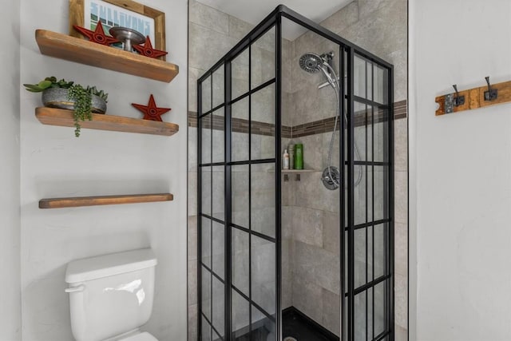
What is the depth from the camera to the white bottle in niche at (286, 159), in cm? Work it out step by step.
Opposite edges: (285, 149), (286, 169)
Physical size across the view: about 16.5 cm
Size in the image = sqrt((286 - 285)^2 + (169 - 149)^2) = 20 px
Focal length: about 250 px
Distance from the camera = focal length * physical size / size in the image = 250 * 16.5 / 20 = 206.2 cm
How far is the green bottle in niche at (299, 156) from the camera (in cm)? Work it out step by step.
Opposite edges: (298, 143), (299, 169)
Physical size across the view: about 21.1 cm
Size in the image = sqrt((299 - 298)^2 + (169 - 143)^2) = 26 px
Distance from the camera = focal length * physical size / size in the image = 250 * 21.1 / 26 = 202.9 cm
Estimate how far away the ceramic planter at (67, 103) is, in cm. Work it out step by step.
Opposite edges: (41, 95), (106, 104)
Physical size across the view: about 29.5 cm
Size in the image = sqrt((106 - 41)^2 + (104 - 95)^2) = 66 px
Distance from the camera = focal length * physical size / size in the image = 250 * 29.5 / 66 = 111.7 cm
